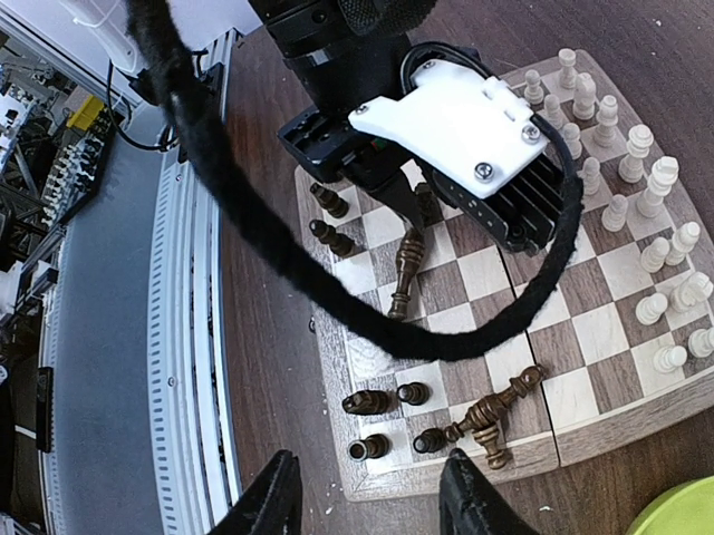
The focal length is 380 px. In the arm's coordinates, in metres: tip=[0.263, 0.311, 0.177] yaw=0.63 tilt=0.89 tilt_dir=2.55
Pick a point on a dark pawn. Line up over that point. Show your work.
Dark pawn: pixel (330, 201)
Going straight down, the gripper lands at: (454, 437)
Gap right in the image ≈ -0.078 m
Gap up in the image ≈ 0.170 m
Image right, in the arm's axes = (cos(yaw), sin(yaw)) = (cos(0.63), sin(0.63)) = (0.808, 0.589)
Image up, in the arm's axes = (-sin(yaw), cos(yaw)) = (-0.589, 0.808)
Move = gap right × image right + gap up × image up = -0.078 × (0.808, 0.589) + 0.170 × (-0.589, 0.808) = (-0.163, 0.091) m
New position = tip + move = (0.263, 0.311) + (-0.163, 0.091) = (0.100, 0.402) m
Distance to move = √((-0.163)² + 0.091²) = 0.187 m
Lined up before moving (within 0.02 m)? 0.187 ≥ 0.02, so no
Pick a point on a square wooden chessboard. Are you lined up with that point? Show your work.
Square wooden chessboard: pixel (604, 398)
Going straight down, the gripper lands at: (454, 437)
Gap right in the image ≈ 0.089 m
Gap up in the image ≈ 0.012 m
Image right, in the arm's axes = (cos(yaw), sin(yaw)) = (cos(0.63), sin(0.63)) = (0.808, 0.589)
Image up, in the arm's axes = (-sin(yaw), cos(yaw)) = (-0.589, 0.808)
Move = gap right × image right + gap up × image up = 0.089 × (0.808, 0.589) + 0.012 × (-0.589, 0.808) = (0.065, 0.062) m
New position = tip + move = (0.263, 0.311) + (0.065, 0.062) = (0.328, 0.373) m
Distance to move = √(0.065² + 0.062²) = 0.090 m
Lined up (within 0.02 m)? 0.090 ≥ 0.02, so no
